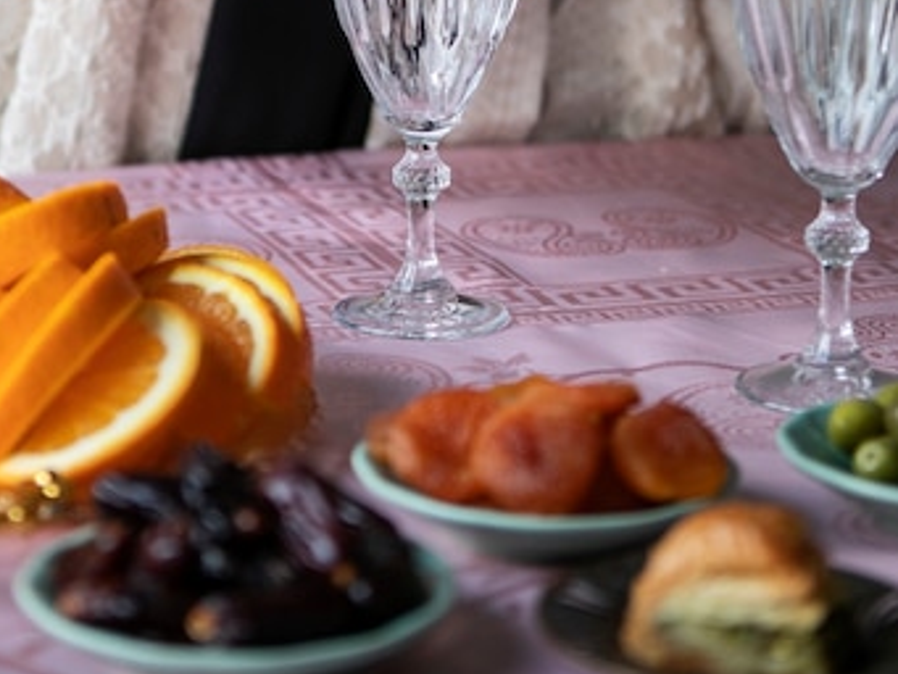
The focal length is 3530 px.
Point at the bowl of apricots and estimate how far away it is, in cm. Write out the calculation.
Pixel: (543, 464)
Opposite edges: (354, 462), (736, 469)
Span in the image = sqrt((736 - 354)^2 + (469 - 462)^2) = 382 px
True span ≈ 12.0 cm
Depth = focal length * true span / span in the image = 3530 * 12.0 / 382 = 110.9 cm
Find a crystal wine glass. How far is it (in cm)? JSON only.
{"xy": [422, 64], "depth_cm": 140.4}
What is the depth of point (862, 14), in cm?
127.4
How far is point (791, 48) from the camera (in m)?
1.287
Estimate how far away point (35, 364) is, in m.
1.146
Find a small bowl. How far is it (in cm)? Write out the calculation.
Pixel: (230, 659)
Opposite edges: (19, 606), (430, 627)
Span in the image = sqrt((430 - 19)^2 + (627 - 606)^2) = 412 px
True span ≈ 11.6 cm
Depth = focal length * true span / span in the image = 3530 * 11.6 / 412 = 99.4 cm
